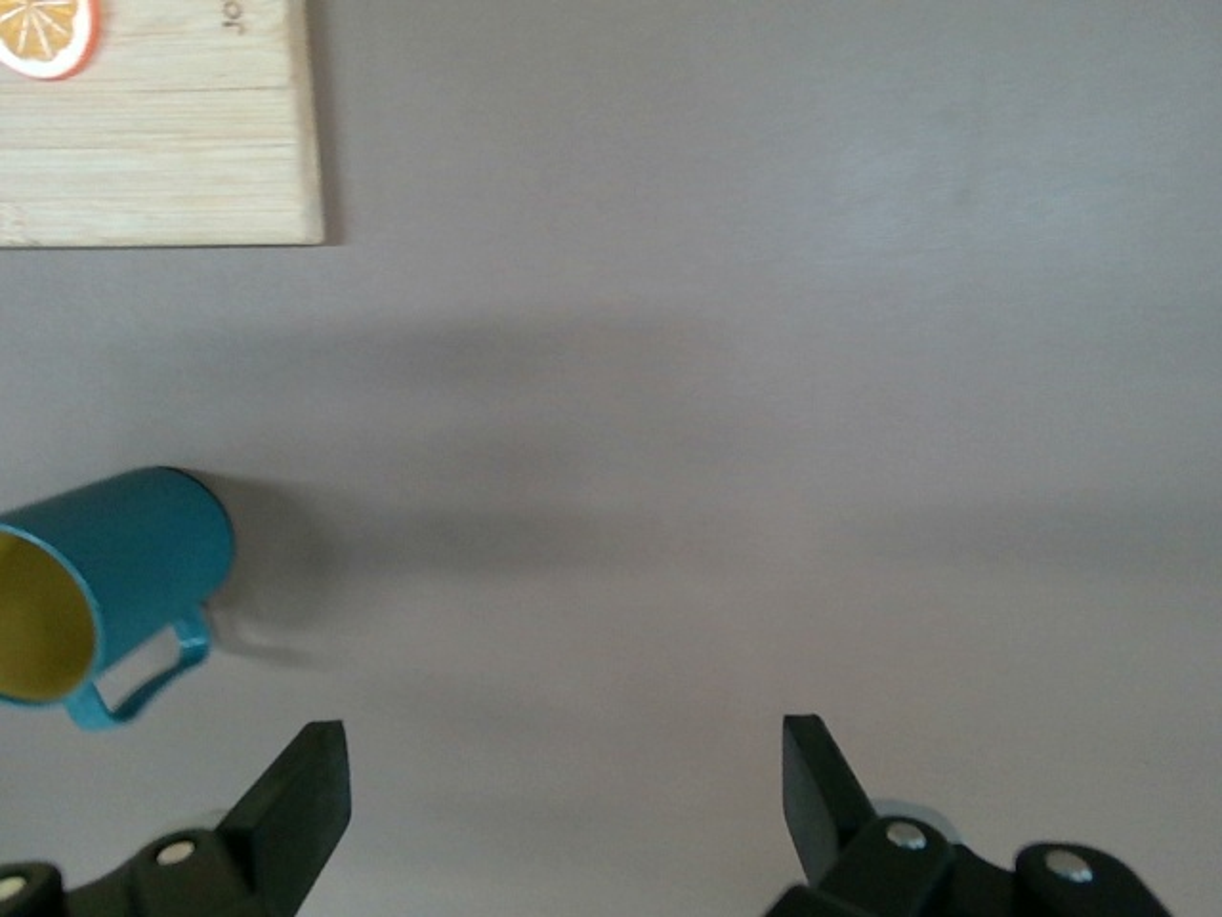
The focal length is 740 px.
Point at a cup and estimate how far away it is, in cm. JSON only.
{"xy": [111, 562], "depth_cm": 29.6}
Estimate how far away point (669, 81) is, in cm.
29.8
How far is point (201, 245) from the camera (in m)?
0.32
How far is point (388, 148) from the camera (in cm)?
31.5
